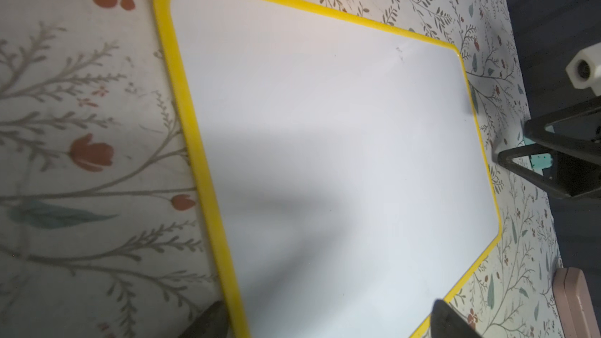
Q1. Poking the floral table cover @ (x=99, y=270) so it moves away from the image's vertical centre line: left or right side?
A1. right

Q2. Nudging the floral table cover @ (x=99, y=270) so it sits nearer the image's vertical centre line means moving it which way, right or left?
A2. right

